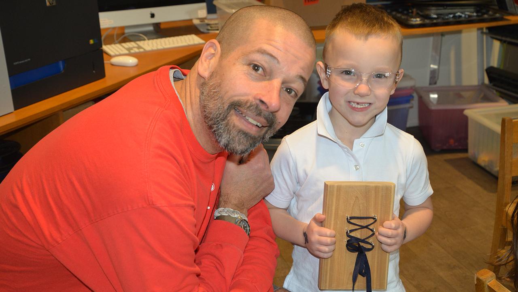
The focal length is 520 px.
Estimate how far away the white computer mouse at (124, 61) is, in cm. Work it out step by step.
Opposite edges: (109, 61), (138, 61)
True size ≈ 13.3 cm
Size in pixels = 138 - 109 = 29 px
Distance from the camera = focal length × true size / size in pixels = 520 × 13.3 / 29 = 238.5 cm
